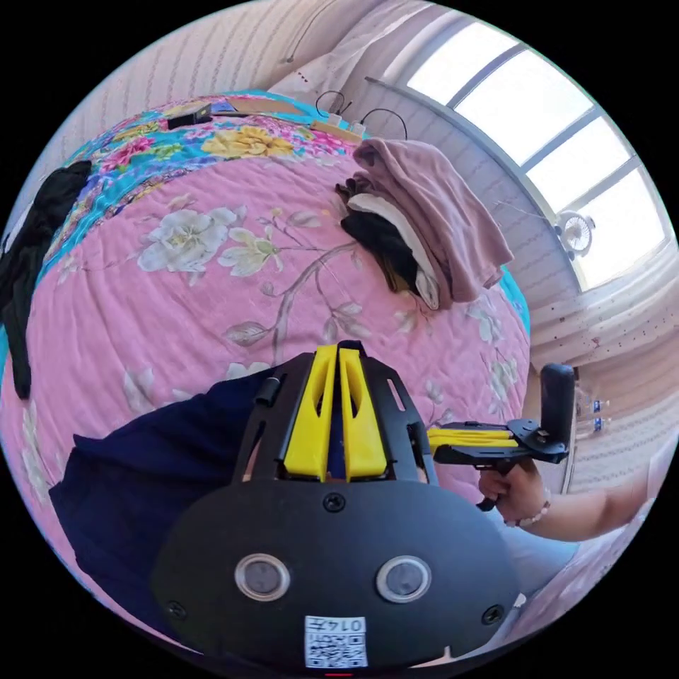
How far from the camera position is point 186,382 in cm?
15.5

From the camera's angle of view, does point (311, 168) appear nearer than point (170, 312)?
No

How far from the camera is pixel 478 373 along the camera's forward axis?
13.16 inches

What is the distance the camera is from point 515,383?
1.336ft

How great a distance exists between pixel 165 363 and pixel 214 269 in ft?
0.374

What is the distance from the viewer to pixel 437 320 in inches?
12.75

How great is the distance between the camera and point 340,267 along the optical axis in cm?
26.4

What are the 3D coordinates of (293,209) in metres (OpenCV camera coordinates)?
(-0.075, -0.213, 0.260)

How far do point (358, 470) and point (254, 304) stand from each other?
0.631 ft

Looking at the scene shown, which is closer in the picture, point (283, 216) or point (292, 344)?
point (292, 344)

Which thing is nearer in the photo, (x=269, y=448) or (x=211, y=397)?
(x=269, y=448)

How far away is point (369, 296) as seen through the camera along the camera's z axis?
27.6 centimetres

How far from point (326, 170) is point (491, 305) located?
0.547 metres

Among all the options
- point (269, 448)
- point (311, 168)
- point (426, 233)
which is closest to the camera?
point (269, 448)

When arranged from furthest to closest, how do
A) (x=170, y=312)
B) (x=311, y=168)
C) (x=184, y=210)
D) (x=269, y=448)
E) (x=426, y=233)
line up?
1. (x=311, y=168)
2. (x=426, y=233)
3. (x=184, y=210)
4. (x=170, y=312)
5. (x=269, y=448)

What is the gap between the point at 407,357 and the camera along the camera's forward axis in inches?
10.76

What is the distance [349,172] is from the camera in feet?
1.231

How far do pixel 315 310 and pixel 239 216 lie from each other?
17.4 cm

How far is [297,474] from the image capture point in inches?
2.35

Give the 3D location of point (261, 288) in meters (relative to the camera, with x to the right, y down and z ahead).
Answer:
(-0.089, -0.065, 0.207)

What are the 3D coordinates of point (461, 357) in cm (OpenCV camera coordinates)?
(21.7, 1.9, 32.1)

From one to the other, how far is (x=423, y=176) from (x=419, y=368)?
0.339 metres

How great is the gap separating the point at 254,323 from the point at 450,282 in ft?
0.998
